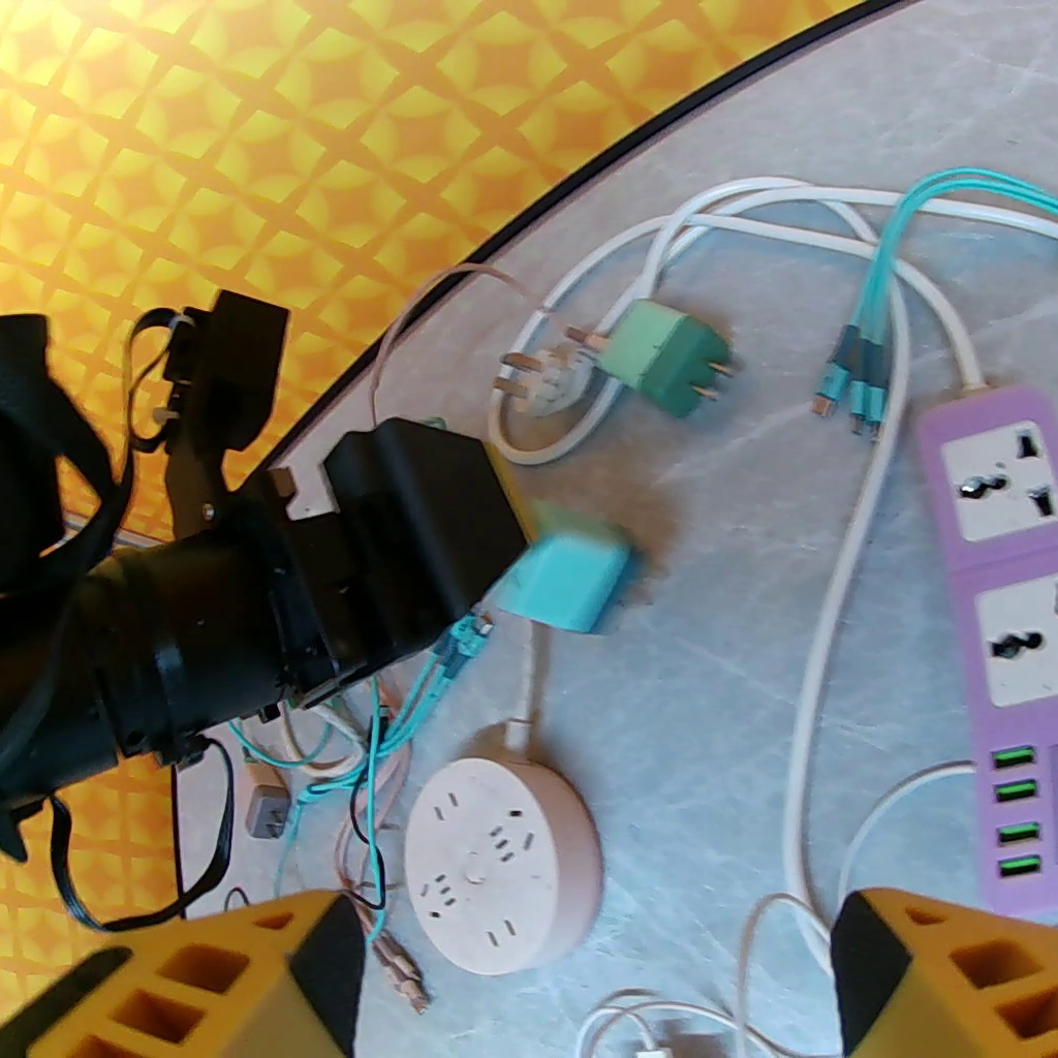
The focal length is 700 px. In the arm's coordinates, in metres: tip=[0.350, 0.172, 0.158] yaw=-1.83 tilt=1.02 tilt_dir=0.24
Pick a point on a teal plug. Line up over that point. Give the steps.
Teal plug: pixel (571, 570)
Where the gripper would land: (869, 842)
Error right in the picture ≈ -0.099 m
Error up in the picture ≈ 0.110 m
Picture right, in the arm's axes = (cos(yaw), sin(yaw)) = (cos(-1.83), sin(-1.83)) = (-0.256, -0.967)
Picture up, in the arm's axes = (-sin(yaw), cos(yaw)) = (0.967, -0.256)
Move = error right · picture right + error up · picture up = -0.099 · (-0.256, -0.967) + 0.110 · (0.967, -0.256) = (0.132, 0.068) m
New position = tip + move = (0.350, 0.172) + (0.132, 0.068) = (0.482, 0.240) m
Distance to move = √(0.132² + 0.068²) = 0.148 m
Lined up before the move (within 0.02 m)? 0.148 ≥ 0.02, so no
